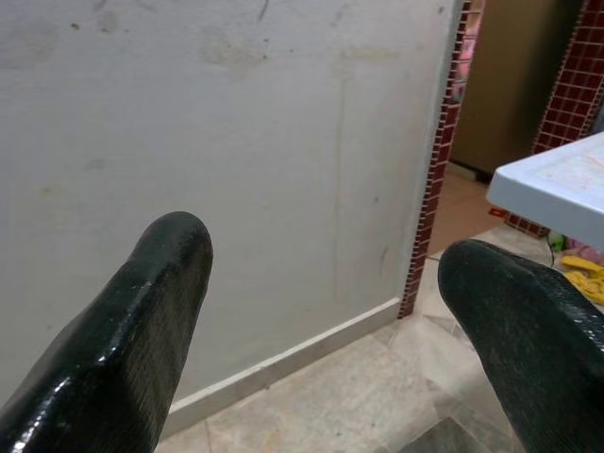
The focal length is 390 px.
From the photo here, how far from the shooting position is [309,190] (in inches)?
33.93

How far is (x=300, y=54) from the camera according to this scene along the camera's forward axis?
28.45 inches

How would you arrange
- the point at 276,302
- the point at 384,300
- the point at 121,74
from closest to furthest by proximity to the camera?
the point at 121,74 → the point at 276,302 → the point at 384,300

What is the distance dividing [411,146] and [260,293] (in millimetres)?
531

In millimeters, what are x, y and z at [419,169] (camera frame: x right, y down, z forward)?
(312, -151, 1051)

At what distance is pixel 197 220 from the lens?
0.325ft

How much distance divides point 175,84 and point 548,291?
0.650m

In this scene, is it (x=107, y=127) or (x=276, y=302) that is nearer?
(x=107, y=127)

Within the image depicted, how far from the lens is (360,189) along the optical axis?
94.8 cm

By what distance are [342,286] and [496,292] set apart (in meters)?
0.999

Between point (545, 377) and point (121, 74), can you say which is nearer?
point (545, 377)

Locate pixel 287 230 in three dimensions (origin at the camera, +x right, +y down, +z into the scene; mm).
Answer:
(-42, 14, 872)

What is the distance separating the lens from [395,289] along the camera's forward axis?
1.232 meters

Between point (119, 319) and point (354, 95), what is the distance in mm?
834

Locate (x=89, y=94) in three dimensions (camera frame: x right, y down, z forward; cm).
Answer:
(-31.6, -18.9, 55.7)

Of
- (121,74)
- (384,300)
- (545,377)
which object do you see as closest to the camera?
(545,377)

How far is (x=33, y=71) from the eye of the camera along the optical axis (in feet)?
1.668

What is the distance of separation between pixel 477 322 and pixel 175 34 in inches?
25.13

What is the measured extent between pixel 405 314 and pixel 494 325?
1.268 metres

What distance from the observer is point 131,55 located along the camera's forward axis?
56.6 centimetres

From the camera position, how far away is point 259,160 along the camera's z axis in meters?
0.765

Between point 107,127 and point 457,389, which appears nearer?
point 107,127

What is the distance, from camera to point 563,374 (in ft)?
0.205
